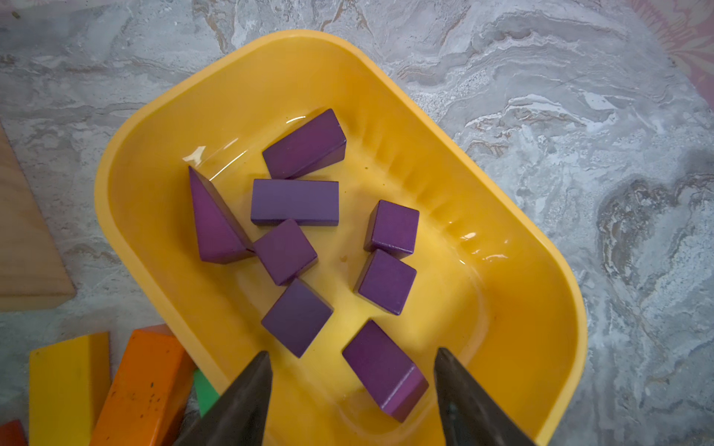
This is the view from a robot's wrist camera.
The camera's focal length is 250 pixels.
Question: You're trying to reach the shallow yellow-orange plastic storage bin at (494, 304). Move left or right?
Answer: right

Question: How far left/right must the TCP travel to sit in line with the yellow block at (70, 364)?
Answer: left by 15.8cm

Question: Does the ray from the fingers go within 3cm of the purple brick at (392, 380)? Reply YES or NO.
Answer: NO

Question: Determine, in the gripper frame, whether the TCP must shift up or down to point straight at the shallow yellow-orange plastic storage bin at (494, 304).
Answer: down

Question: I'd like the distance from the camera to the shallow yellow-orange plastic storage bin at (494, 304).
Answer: approximately 18.1cm

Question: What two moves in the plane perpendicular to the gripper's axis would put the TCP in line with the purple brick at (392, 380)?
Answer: right by 2.2cm and down by 5.5cm

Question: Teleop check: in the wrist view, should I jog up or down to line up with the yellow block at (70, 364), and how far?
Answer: down by 4.3cm

